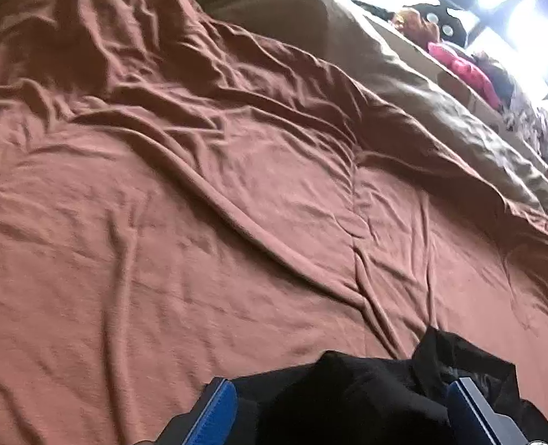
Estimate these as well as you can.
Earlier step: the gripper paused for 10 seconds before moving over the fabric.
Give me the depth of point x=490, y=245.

0.607 m

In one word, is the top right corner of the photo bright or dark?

Bright

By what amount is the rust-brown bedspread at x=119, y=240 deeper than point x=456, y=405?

0.179 m

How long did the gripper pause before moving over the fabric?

10 seconds

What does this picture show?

A wrinkled reddish-brown sheet with black fabric near two gripper tips at the bottom and a few colourful items in the background at the top right.

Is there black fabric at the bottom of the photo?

Yes, black fabric lies along the bottom edge.

